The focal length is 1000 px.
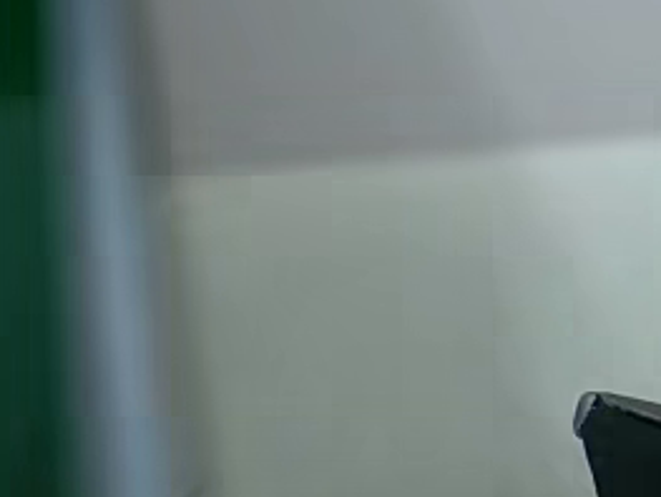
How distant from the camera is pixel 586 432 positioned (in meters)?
0.111

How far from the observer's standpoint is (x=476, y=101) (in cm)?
21.3

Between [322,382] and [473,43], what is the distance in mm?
96

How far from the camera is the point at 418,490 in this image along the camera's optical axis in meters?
0.148

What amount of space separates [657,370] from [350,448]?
5.2 cm

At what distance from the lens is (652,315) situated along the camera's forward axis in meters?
0.175

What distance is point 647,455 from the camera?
9.8 centimetres

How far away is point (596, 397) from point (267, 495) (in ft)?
0.176

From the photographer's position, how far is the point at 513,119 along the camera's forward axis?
0.687ft

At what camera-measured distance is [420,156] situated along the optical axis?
20.2cm

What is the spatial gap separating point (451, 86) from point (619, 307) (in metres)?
0.064

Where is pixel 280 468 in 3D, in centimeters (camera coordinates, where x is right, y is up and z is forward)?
(-0.8, -3.3, 14.8)

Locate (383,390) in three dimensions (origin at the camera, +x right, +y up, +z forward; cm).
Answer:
(0.8, -2.3, 16.2)

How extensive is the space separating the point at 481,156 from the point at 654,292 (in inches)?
1.69

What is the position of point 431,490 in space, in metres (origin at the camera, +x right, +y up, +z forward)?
(0.015, -0.036, 0.148)

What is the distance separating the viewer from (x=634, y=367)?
0.167m

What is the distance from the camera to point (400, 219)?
0.190 m
